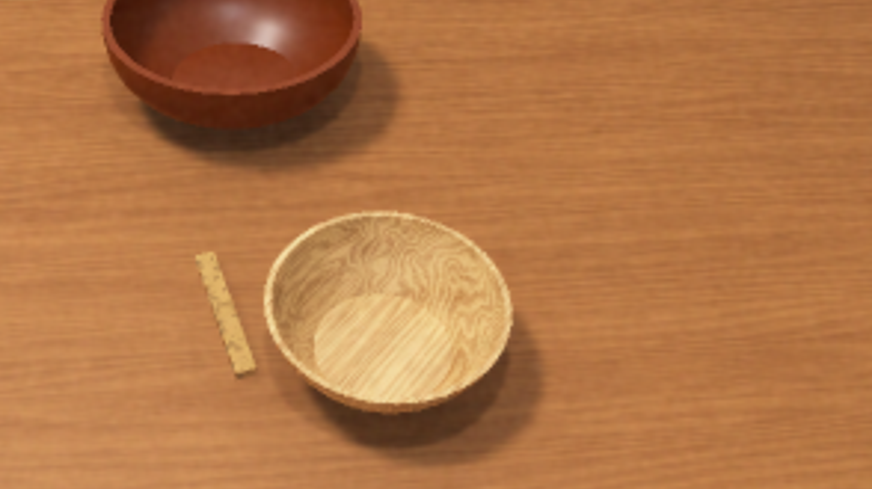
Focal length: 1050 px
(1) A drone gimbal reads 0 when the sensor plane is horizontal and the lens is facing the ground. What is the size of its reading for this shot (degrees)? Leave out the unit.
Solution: 44
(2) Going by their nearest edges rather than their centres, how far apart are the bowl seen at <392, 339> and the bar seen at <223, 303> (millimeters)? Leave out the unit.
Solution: 21
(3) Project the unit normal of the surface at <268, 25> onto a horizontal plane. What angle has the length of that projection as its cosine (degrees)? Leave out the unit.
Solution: 54
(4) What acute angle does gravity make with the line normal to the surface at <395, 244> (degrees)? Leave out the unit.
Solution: 62
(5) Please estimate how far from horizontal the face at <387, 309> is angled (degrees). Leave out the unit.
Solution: 2
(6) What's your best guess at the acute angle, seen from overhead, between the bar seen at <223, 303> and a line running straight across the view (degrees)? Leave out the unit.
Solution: 66
